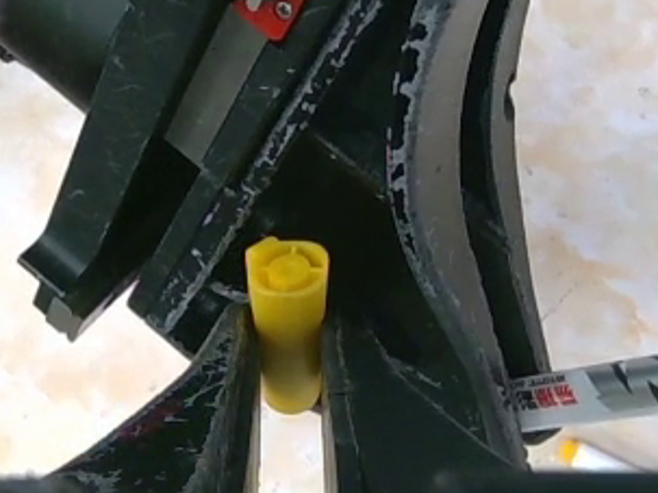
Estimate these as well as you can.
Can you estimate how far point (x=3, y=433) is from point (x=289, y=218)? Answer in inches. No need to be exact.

12 in

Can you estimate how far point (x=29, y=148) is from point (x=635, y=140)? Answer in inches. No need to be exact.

11 in

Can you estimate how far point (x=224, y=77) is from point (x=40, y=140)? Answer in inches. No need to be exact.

13 in

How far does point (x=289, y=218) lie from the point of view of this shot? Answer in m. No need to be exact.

0.14 m

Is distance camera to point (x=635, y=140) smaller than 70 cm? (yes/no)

Yes

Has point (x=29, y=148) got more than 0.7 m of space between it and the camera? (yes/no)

No

